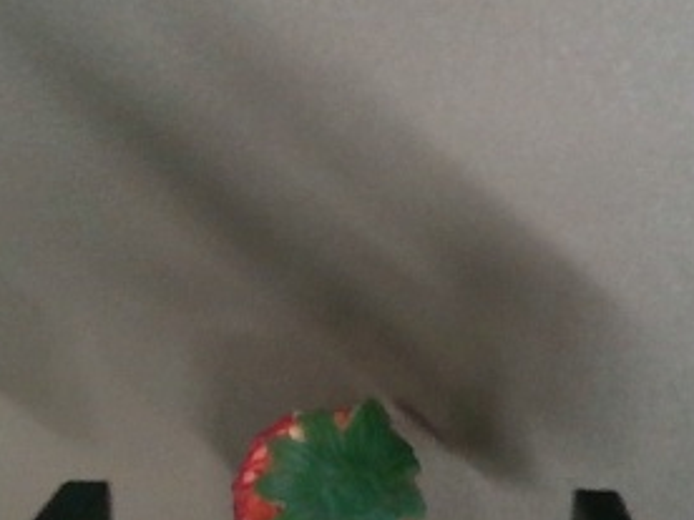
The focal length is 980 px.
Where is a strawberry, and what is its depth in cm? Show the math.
Pixel: (330, 508)
Opposite edges: (236, 517), (417, 486)
Apparent size = √((417 - 236)² + (517 - 486)²) = 184 px
Real size ≈ 3.1 cm
Depth = focal length · real size / apparent size = 980 · 3.1 / 184 = 16.5 cm
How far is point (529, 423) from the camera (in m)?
0.171
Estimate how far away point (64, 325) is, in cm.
17.8
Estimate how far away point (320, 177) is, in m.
0.165
